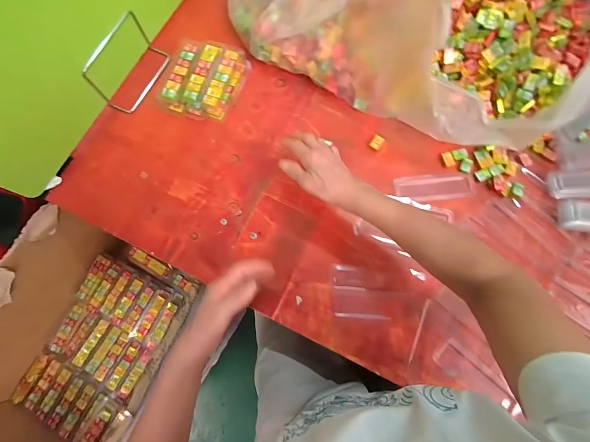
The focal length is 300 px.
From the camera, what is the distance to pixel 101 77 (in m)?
0.52

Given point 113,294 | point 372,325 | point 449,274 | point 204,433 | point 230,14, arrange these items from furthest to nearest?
1. point 204,433
2. point 113,294
3. point 230,14
4. point 372,325
5. point 449,274

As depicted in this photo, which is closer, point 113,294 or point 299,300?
point 299,300

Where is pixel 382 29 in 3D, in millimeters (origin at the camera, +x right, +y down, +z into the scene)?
(130, -287, 447)

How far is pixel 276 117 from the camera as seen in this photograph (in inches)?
22.01

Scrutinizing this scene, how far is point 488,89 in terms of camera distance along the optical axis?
0.54 meters

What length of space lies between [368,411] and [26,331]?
0.99 m

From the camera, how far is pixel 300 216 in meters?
0.52

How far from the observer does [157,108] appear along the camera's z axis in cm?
55.8

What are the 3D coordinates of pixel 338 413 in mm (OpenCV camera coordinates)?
(42, 189, 290)

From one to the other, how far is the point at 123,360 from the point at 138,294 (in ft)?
0.56

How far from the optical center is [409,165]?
54.6cm

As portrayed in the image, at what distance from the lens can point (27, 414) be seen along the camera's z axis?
70.2 centimetres

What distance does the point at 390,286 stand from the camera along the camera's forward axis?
485 millimetres

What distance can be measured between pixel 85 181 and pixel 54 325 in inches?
24.56

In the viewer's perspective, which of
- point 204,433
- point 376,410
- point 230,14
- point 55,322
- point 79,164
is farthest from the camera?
point 204,433

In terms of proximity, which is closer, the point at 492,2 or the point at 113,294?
the point at 492,2

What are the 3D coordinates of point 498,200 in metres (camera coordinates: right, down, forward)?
(0.345, -0.035, 0.512)

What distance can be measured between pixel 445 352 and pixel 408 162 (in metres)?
0.32

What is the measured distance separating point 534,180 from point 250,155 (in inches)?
19.67

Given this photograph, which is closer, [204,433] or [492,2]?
[492,2]

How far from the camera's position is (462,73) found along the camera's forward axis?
1.778ft

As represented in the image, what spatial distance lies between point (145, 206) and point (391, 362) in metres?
0.49
